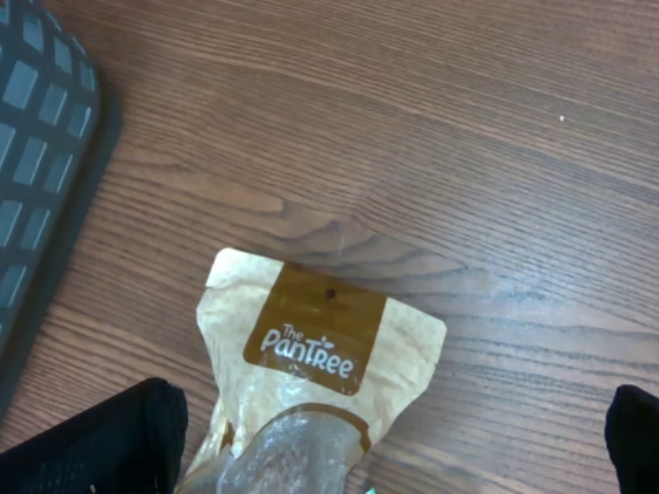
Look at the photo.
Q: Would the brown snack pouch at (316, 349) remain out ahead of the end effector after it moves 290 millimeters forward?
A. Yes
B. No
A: B.
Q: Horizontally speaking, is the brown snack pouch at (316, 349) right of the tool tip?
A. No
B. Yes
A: A.
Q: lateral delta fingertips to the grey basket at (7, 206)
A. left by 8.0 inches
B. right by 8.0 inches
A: A.
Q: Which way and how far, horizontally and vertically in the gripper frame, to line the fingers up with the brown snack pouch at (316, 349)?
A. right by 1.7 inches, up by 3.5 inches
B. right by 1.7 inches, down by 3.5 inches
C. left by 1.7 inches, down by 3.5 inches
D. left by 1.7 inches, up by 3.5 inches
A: C.
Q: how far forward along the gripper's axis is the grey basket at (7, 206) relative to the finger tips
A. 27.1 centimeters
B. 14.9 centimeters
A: B.
